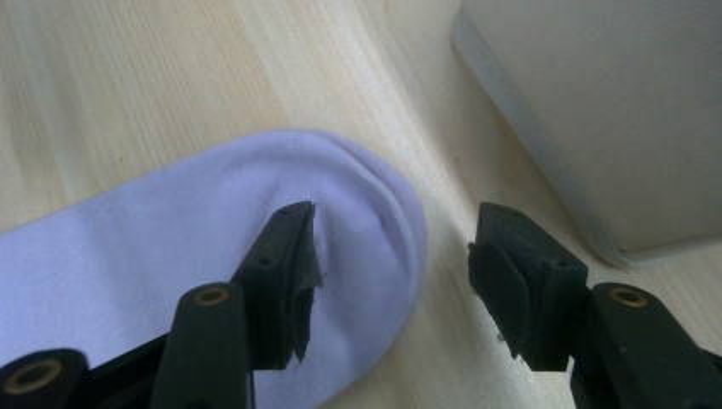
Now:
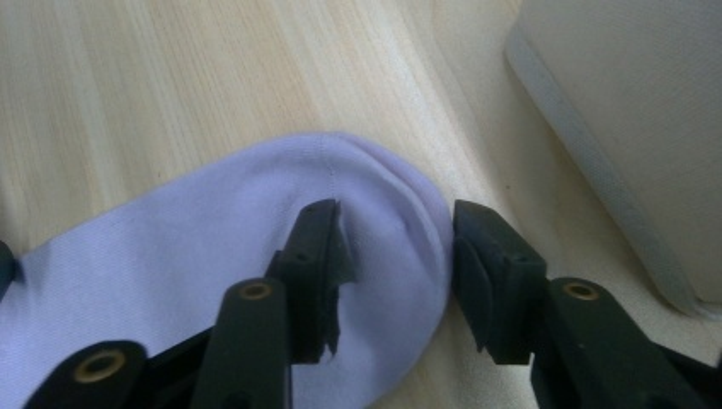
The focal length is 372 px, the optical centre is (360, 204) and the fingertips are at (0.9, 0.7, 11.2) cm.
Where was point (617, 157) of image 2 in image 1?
[550, 126]
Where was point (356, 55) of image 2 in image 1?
[313, 41]
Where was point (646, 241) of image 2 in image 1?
[578, 201]
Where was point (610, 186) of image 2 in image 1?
[546, 154]
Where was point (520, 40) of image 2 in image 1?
[464, 24]
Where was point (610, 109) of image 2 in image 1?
[541, 83]
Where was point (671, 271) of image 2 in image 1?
[599, 227]
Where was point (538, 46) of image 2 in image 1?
[480, 30]
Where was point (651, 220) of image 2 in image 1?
[580, 182]
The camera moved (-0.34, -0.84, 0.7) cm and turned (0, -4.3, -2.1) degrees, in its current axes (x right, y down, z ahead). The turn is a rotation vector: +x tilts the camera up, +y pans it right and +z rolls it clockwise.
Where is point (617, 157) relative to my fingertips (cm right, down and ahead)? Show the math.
Same point in image 1: (550, 126)
Lens distortion: small
Corrected for the turn = (550, 126) rotated by (0, 4.3, 2.1) degrees = (590, 130)
Parallax in x = 590 - 617 = -27 px
Pixels from centre = 590 - 360 = 230 px
Depth = (focal length · move right - pixels from centre · move ahead) / parallax = (372 · (-0.34) - 230 · 0.7) / (-27) = (-126.48 - 161) / (-27) = -287.48 / (-27) = 10.6 cm
Right of the camera = (x - centre x) · depth / focal length = (617 - 360) · 10.6 / 372 = 7.3 cm
Down from the camera = (y - centre y) · depth / focal length = (157 - 204) · 10.6 / 372 = -1.3 cm
Offset = (right, down, depth) - fingertips = (7.3, -1.3, 10.6) - (0.9, 0.7, 11.2) = (6.4, -2.0, -0.6) cm
Between the fingers? no
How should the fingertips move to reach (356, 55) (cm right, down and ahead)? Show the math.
Same point in image 1: (313, 41)
Lens distortion: small
Corrected for the turn = (313, 41) rotated by (0, 4.3, 2.1) degrees = (347, 41)
Parallax in y = 41 - 55 = -14 px
Pixels from centre = 41 - 204 = -163 px
Depth = (focal length · move down - pixels from centre · move ahead) / parallax = (372 · (-0.84) - (-163) · 0.7) / (-14) = (-312.48 - (-114.1)) / (-14) = -198.38 / (-14) = 14.2 cm
Right of the camera = (x - centre x) · depth / focal length = (356 - 360) · 14.2 / 372 = -0.2 cm
Down from the camera = (y - centre y) · depth / focal length = (55 - 204) · 14.2 / 372 = -5.7 cm
Offset = (right, down, depth) - fingertips = (-0.2, -5.7, 14.2) - (0.9, 0.7, 11.2) = (-1.1, -6.4, 3.0) cm
Between the fingers? no
